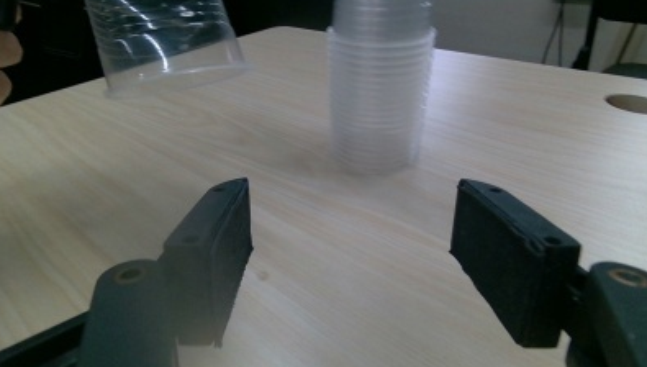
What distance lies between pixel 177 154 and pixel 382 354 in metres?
0.22

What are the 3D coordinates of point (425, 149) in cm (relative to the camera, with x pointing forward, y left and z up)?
(28.7, -8.2, 2.7)

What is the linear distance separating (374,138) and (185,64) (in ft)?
0.45

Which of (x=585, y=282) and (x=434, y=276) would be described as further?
(x=434, y=276)

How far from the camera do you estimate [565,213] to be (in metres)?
0.22

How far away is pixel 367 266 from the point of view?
0.19 metres

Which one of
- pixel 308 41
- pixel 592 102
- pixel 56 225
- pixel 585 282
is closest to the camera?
pixel 585 282

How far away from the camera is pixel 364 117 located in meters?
0.24

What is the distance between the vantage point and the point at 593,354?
0.06 meters

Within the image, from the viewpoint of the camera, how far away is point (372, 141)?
0.25 m

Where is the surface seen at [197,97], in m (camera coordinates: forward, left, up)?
(0.392, 0.140, 0.096)

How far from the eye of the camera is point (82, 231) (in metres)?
0.22

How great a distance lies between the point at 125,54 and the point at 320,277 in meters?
0.14

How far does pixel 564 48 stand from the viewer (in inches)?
49.45

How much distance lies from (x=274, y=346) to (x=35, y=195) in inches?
8.60

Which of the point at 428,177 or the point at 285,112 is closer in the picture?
the point at 428,177

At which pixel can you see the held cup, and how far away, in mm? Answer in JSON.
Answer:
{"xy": [162, 35], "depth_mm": 141}

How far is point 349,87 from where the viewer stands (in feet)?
0.77
